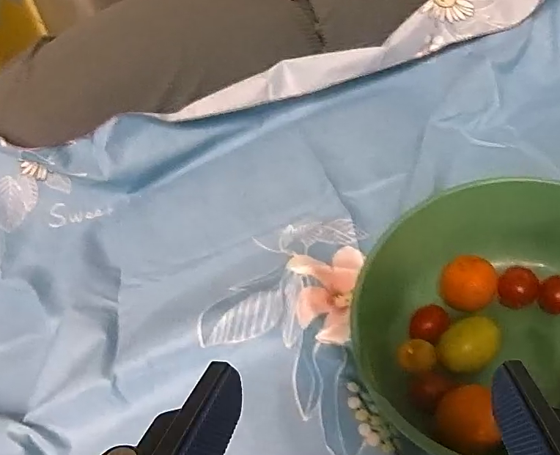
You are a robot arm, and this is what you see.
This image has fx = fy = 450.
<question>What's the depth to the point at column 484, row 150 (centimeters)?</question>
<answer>42.1 cm</answer>
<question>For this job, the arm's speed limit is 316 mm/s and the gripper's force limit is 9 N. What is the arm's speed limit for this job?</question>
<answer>The arm's speed limit is 316 mm/s.</answer>
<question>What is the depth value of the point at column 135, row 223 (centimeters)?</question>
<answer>51.8 cm</answer>
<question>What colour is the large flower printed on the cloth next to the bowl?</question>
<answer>The flower is a peachy pink.</answer>
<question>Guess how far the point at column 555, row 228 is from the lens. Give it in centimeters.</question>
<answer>28.4 cm</answer>
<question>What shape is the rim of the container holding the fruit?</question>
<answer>The rim of the container is round.</answer>
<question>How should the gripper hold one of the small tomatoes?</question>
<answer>Gently, with a light squeeze.</answer>
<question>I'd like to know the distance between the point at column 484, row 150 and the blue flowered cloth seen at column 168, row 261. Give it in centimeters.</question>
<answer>34.0 cm</answer>
